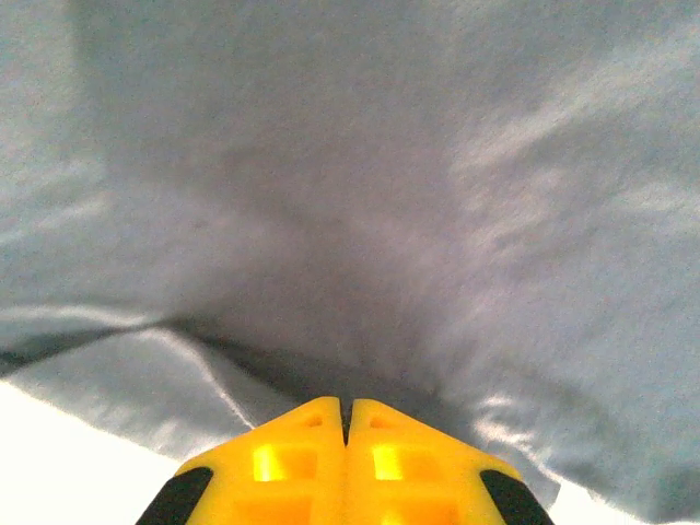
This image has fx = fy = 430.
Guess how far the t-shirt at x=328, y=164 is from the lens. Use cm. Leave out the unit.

13.4

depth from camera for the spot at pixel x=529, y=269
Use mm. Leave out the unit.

149

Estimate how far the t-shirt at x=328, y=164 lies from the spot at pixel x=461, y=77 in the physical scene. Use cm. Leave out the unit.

4.7

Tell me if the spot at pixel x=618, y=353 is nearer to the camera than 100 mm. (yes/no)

no

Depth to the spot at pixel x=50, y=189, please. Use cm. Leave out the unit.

13.3

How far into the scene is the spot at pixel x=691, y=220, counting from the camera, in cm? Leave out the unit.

14.5

